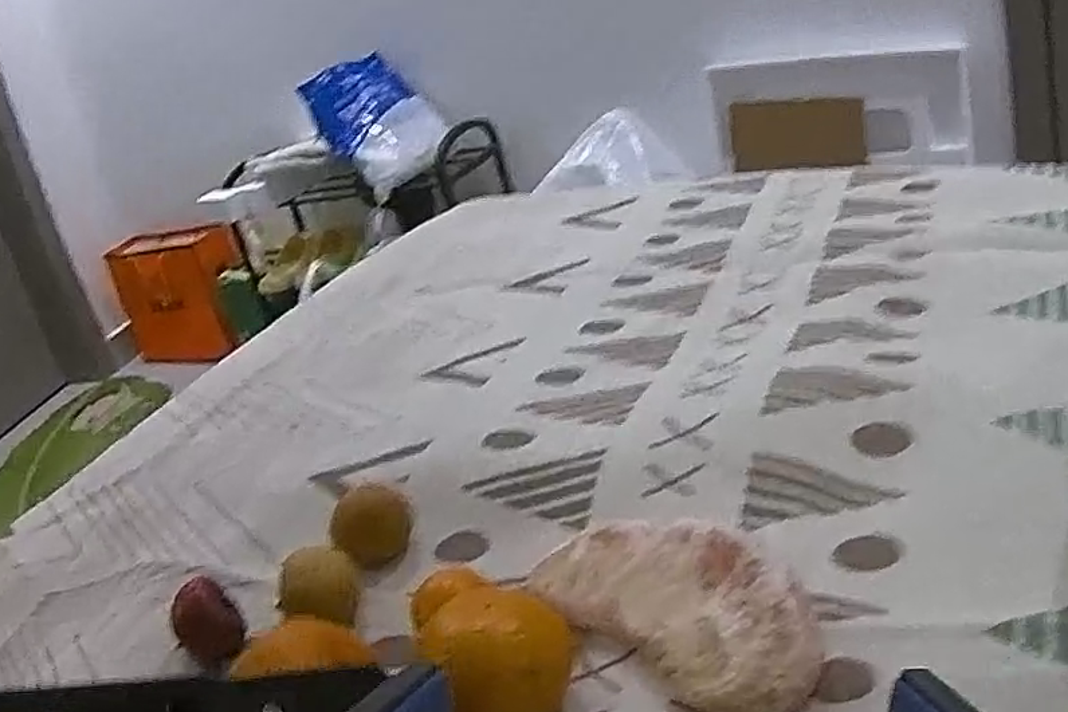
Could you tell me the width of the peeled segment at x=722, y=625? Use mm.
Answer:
40
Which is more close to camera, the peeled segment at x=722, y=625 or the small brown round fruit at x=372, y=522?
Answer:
peeled segment
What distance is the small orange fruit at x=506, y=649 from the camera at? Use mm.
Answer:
226
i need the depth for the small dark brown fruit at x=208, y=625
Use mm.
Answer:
275
